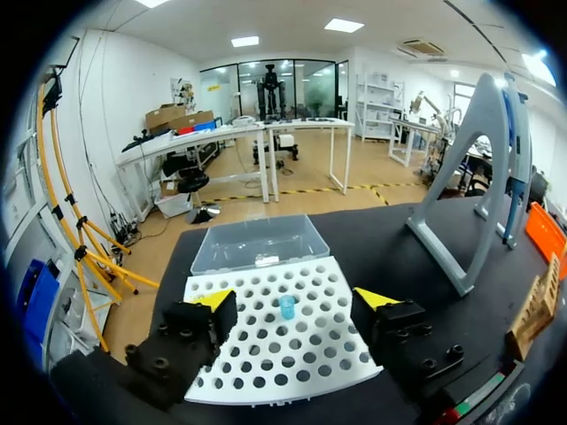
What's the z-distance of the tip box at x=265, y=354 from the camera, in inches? That's 3.7 in.
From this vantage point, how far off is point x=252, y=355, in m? It's 0.093 m away.
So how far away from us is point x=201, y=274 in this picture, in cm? Close to 14.4 cm.
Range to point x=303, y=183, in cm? Maybe 215.2 cm.
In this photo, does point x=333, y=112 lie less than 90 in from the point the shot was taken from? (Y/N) N
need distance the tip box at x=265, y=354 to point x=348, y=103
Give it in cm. Somewhere around 521.4 cm.
